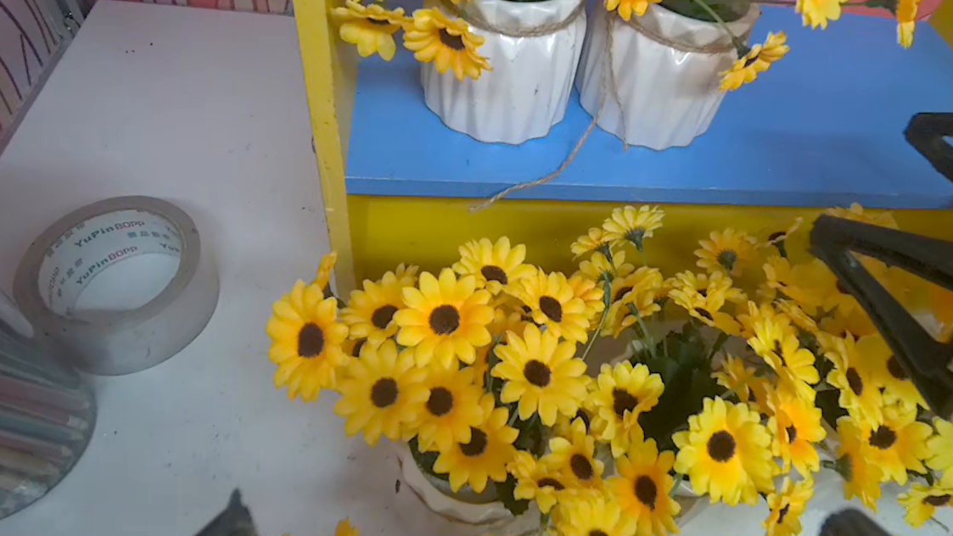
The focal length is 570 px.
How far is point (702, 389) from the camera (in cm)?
28.9
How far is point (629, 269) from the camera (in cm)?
35.8
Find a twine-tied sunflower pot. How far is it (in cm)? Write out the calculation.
Position in the image: (505, 107)
Endpoints: (503, 0), (503, 142)
Apparent size = 142 - 0 = 142 px
True size ≈ 7.5 cm
Depth = focal length · true size / apparent size = 570 · 7.5 / 142 = 30.1 cm
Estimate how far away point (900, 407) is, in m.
0.259
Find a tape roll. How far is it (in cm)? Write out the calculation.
Position in the image: (114, 231)
Endpoints: (69, 214), (172, 356)
Apparent size = √((172 - 69)² + (356 - 214)²) = 175 px
True size ≈ 10.8 cm
Depth = focal length · true size / apparent size = 570 · 10.8 / 175 = 35.2 cm
